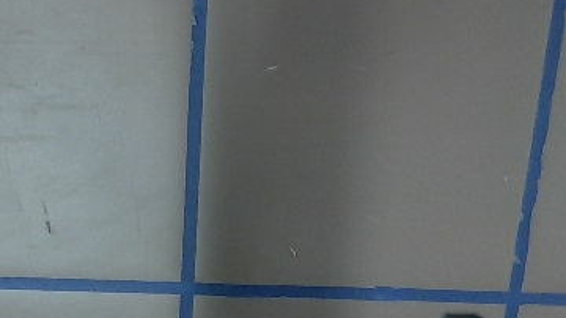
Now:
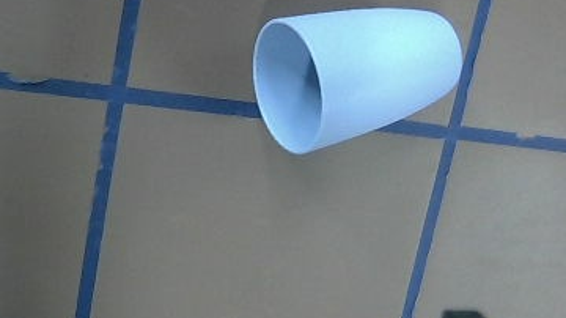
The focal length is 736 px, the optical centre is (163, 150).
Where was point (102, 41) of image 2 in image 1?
out of view
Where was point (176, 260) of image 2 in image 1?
[275, 108]
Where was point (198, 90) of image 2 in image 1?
out of view
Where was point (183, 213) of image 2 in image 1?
[277, 62]
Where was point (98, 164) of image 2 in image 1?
[191, 20]
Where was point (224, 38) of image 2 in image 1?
out of view
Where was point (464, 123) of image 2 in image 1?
out of view
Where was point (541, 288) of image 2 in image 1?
out of view
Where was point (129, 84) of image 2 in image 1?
out of view
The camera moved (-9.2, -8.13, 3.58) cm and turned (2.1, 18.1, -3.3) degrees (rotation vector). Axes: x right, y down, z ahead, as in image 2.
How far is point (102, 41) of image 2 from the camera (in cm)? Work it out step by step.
Same point in image 1: out of view, so can't triangulate
Depth by eye ≈ 42.8 cm
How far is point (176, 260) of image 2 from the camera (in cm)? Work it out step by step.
Same point in image 1: (275, 108)
Lens distortion: small
Corrected for the turn = (275, 108) rotated by (-2.1, -18.1, 3.3) degrees = (42, 135)
Disparity in x = 42 - 176 = -134 px
Pixels from centre = 42 - 163 = -121 px
Depth = (focal length · move right - pixels from centre · move ahead) / disparity = (736 · (-9.2) - (-121) · 3.58) / (-134) = (-6771.2 - (-433.18)) / (-134) = -6338.02 / (-134) = 47.3 cm
